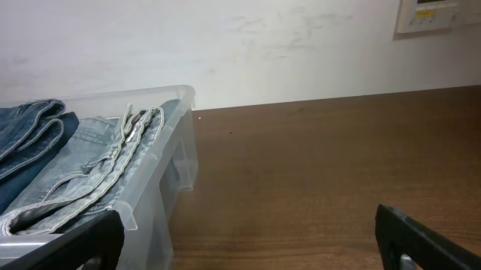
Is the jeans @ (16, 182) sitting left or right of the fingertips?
Left.
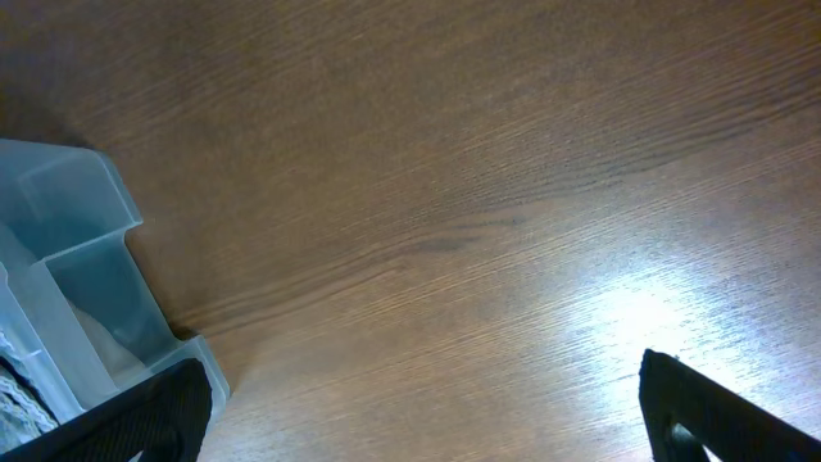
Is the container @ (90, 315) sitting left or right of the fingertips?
Left.
